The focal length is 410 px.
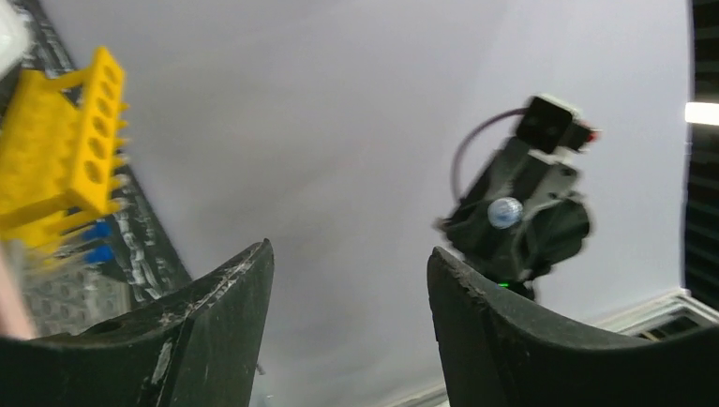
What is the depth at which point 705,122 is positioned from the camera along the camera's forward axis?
2274mm

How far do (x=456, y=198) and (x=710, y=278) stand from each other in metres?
2.887

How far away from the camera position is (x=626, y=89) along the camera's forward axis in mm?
716

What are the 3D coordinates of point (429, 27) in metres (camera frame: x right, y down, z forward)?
(0.111, -0.278, 0.640)

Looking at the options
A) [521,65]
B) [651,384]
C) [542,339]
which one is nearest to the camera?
[651,384]

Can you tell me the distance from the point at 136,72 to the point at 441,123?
0.492 metres

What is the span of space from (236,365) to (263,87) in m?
0.588

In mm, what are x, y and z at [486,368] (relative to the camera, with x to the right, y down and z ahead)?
(26, 34, 84)

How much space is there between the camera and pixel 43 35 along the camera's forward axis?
50.6 cm

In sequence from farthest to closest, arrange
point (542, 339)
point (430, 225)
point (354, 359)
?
point (354, 359)
point (430, 225)
point (542, 339)

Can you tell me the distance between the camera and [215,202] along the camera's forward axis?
68.5cm

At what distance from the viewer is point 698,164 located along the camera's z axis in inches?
96.36

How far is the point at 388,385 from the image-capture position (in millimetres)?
873

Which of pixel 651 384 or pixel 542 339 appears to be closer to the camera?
pixel 651 384

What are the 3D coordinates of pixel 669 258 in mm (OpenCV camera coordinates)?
(669, 118, 874)

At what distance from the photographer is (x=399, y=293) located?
2.626 feet

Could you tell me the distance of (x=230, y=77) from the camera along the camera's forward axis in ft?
2.055

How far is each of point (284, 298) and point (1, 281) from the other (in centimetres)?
63.1

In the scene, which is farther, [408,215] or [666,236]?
[666,236]

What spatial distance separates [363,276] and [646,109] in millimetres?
601

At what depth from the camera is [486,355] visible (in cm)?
8.3

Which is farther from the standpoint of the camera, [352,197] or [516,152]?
[352,197]

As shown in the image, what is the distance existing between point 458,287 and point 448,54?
62.4 centimetres
